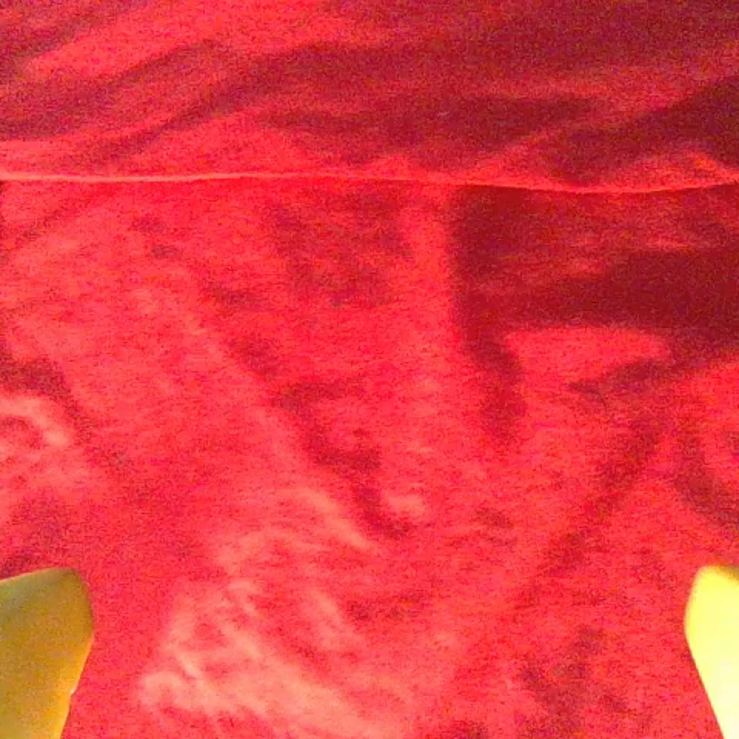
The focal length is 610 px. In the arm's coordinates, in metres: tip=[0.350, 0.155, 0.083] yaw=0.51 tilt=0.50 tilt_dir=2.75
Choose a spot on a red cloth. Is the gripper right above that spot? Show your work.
Red cloth: at (387, 334)
Going straight down, the gripper lands at: (471, 488)
Gap right in the picture ≈ -0.023 m
Gap up in the picture ≈ 0.040 m
Picture right, in the arm's axes = (cos(yaw), sin(yaw)) = (cos(0.51), sin(0.51)) = (0.873, 0.488)
Picture up, in the arm's axes = (-sin(yaw), cos(yaw)) = (-0.488, 0.873)
Move = gap right × picture right + gap up × picture up = -0.023 × (0.873, 0.488) + 0.040 × (-0.488, 0.873) = (-0.040, 0.024) m
Goal = tip + move = (0.350, 0.155) + (-0.040, 0.024) = (0.310, 0.179) m
Distance to move = √((-0.040)² + 0.024²) = 0.047 m
Lined up (within 0.02 m)? 0.047 ≥ 0.02, so no
